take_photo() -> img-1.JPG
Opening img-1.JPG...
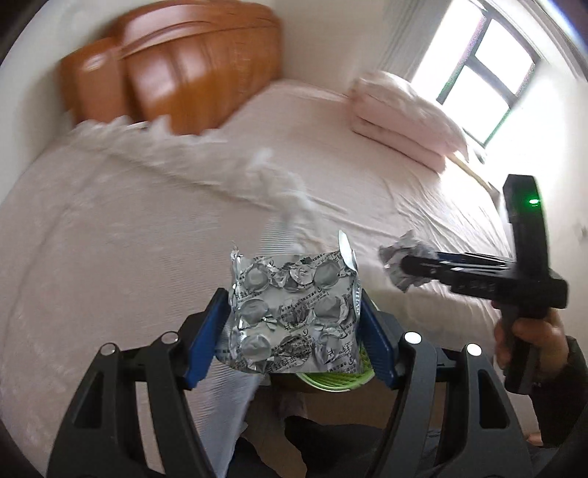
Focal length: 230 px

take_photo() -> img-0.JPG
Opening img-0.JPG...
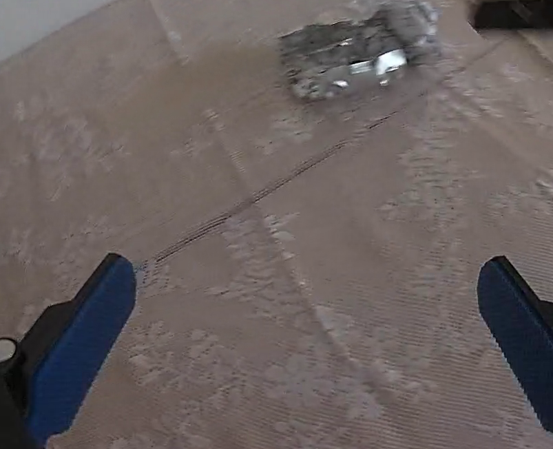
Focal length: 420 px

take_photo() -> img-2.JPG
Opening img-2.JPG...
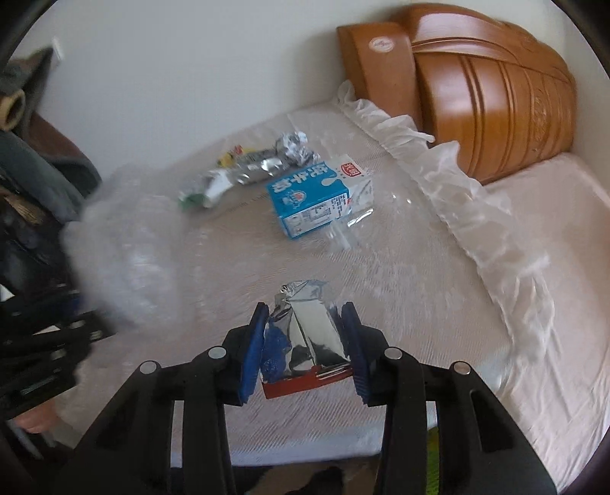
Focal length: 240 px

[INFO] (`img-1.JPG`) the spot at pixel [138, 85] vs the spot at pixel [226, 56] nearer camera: the spot at pixel [138, 85]
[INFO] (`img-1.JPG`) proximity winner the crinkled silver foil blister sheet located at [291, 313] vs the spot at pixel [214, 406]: the crinkled silver foil blister sheet located at [291, 313]
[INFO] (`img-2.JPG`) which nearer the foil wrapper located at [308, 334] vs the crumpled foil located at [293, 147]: the foil wrapper
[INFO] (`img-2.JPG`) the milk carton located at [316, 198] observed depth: 23 centimeters
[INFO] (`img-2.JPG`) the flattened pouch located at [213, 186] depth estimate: 29 centimeters
